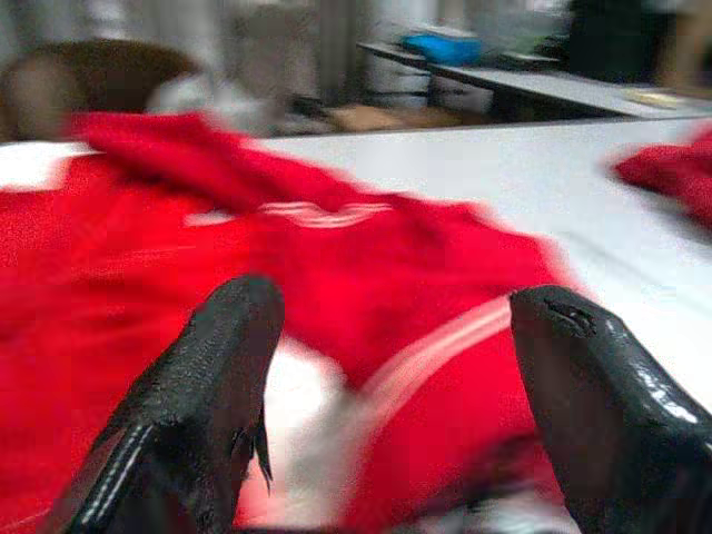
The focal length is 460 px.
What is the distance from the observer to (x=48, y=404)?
151 mm

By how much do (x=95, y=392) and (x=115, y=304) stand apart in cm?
6.0

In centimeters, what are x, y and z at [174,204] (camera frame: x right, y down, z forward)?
(-15.0, -5.4, 37.5)

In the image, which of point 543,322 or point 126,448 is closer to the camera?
point 126,448

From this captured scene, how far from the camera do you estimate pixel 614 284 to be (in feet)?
1.112

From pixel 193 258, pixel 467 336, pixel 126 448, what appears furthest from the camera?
pixel 193 258

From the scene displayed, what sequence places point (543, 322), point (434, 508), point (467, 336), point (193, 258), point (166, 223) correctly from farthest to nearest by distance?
point (166, 223), point (193, 258), point (467, 336), point (434, 508), point (543, 322)

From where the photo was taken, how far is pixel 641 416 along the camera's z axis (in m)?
0.059

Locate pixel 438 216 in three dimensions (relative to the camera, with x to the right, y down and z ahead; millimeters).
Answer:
(58, -37, 317)

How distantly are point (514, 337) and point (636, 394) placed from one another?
40 millimetres

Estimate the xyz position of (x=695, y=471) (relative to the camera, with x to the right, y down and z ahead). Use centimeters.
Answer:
(4.1, 2.4, 5.5)

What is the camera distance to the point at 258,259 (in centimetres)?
29.2

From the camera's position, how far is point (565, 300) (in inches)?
3.23

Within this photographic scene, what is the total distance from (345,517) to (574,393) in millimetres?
100

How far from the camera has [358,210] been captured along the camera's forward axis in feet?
1.093

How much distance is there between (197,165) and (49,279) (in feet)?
0.580

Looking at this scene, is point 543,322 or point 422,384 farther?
point 422,384

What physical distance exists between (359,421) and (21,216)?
0.311m

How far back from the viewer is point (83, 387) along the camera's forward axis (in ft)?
0.517

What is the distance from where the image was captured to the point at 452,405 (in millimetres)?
159

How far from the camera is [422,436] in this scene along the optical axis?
6.01 inches

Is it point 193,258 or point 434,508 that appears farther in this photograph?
point 193,258

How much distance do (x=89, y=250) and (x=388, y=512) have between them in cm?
25.3
